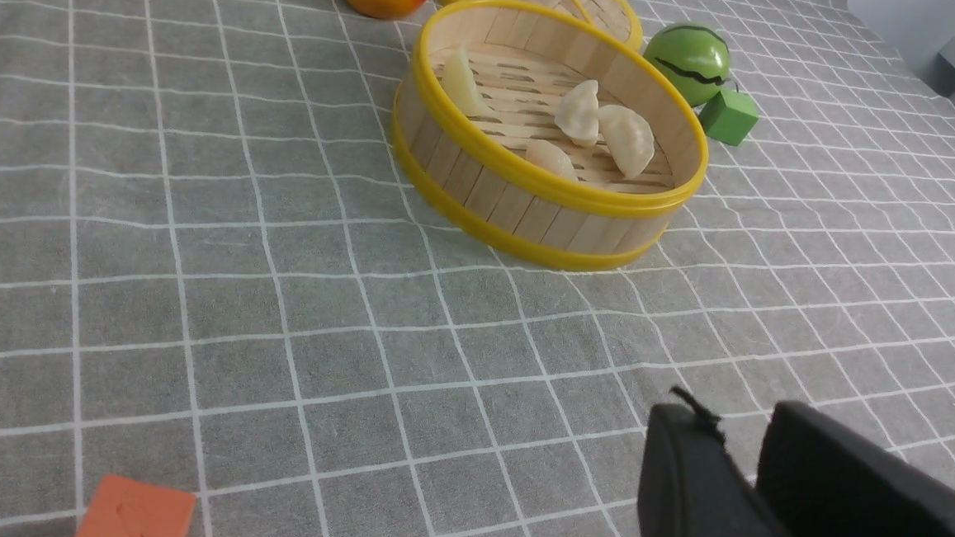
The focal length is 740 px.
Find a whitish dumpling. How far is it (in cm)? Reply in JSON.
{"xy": [624, 127], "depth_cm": 53.1}
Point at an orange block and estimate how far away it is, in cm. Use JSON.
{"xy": [136, 520], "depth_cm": 27.2}
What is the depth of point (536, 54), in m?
0.613
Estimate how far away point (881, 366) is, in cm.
57.4
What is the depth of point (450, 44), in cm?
55.4
